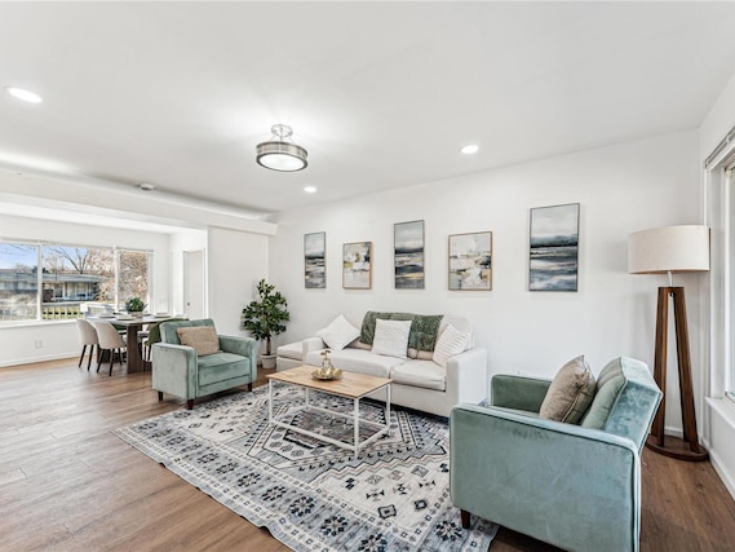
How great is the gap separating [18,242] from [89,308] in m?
1.50

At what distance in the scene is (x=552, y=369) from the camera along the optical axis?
344 cm

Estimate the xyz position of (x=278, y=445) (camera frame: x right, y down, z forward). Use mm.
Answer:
(-708, 1352, 2834)

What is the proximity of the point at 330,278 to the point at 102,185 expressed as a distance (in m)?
3.03

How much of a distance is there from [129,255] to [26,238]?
160 cm

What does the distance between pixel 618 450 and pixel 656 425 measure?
191 cm

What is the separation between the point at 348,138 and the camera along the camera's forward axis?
3082 mm

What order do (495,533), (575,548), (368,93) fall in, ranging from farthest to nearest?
(368,93) → (495,533) → (575,548)

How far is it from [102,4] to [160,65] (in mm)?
430

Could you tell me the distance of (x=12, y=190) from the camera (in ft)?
11.2

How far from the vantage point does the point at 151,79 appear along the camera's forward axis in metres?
2.17

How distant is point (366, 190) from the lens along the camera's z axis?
4.75m

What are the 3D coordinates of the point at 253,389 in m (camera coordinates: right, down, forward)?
(-1.38, 1.39, 4.34)

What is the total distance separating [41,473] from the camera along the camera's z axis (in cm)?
247

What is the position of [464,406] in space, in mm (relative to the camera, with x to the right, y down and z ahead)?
(511, 685, 1841)

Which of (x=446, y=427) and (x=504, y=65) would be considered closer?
(x=504, y=65)

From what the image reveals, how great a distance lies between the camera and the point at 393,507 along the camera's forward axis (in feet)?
6.69

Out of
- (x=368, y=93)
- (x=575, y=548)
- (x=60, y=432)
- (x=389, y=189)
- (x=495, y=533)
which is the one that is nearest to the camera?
(x=575, y=548)

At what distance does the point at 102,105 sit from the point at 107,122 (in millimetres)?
286

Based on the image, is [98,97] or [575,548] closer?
[575,548]

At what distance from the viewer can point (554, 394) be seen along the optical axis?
1853 mm

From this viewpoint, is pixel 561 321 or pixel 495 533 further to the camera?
pixel 561 321

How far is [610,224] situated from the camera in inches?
125
